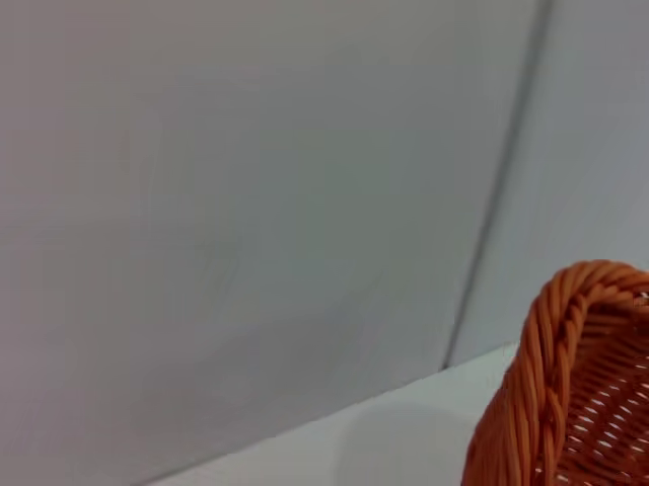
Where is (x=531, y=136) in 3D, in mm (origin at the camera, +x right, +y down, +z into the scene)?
(110, -57, 321)

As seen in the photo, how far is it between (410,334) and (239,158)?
0.630ft

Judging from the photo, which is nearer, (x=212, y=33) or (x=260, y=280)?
(x=212, y=33)

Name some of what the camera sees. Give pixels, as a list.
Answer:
- orange basket (563, 395)

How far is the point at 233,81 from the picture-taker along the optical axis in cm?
21.6

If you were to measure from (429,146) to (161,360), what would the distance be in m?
0.160

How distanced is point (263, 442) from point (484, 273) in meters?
0.170

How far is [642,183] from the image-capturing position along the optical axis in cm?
40.7

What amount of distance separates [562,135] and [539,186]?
0.108ft

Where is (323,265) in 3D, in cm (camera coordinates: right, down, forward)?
(0.3, 1.0, 30.3)

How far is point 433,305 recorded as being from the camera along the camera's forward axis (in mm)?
376

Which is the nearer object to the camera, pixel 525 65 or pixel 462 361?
pixel 525 65

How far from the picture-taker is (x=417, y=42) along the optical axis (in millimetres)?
248

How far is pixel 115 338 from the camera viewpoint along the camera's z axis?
0.265 meters

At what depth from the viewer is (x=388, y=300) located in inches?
13.72

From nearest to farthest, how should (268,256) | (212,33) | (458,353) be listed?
1. (212,33)
2. (268,256)
3. (458,353)

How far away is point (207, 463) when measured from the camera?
1.191ft

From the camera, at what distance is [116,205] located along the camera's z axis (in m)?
0.224
